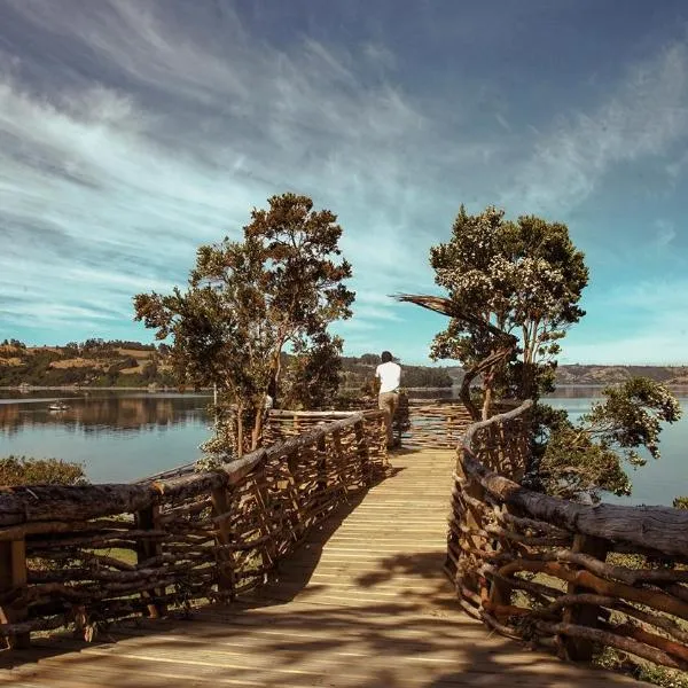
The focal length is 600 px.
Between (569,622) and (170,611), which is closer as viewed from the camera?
(569,622)

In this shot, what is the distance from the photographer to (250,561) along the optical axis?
186 inches

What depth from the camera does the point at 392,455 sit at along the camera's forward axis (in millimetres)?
11180

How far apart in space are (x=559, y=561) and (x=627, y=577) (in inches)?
16.8

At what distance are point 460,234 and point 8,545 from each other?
48.2 feet

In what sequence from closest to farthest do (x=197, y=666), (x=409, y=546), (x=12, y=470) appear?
(x=197, y=666), (x=409, y=546), (x=12, y=470)

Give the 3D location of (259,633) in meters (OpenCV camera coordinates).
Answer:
(-0.40, 1.37, 2.84)

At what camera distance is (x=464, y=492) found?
4.08 metres

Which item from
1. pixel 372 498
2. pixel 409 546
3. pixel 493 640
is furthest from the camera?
pixel 372 498

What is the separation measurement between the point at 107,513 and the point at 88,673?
83cm

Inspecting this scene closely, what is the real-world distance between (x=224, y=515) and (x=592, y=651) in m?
2.31

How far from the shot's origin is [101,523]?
3.00 metres

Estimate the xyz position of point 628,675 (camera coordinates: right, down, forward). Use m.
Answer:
(1.13, 1.32, 2.38)

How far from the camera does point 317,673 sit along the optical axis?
7.33 ft

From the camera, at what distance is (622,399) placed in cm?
1480

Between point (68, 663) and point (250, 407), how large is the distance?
12646mm

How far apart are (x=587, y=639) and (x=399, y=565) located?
270 cm

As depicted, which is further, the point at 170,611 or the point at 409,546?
the point at 409,546

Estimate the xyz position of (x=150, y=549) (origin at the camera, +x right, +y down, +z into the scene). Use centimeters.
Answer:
(-105, 112, 327)

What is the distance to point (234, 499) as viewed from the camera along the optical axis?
4.30 m

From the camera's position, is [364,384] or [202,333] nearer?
[202,333]

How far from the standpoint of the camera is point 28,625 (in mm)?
2473

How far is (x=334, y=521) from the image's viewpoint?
20.9 feet
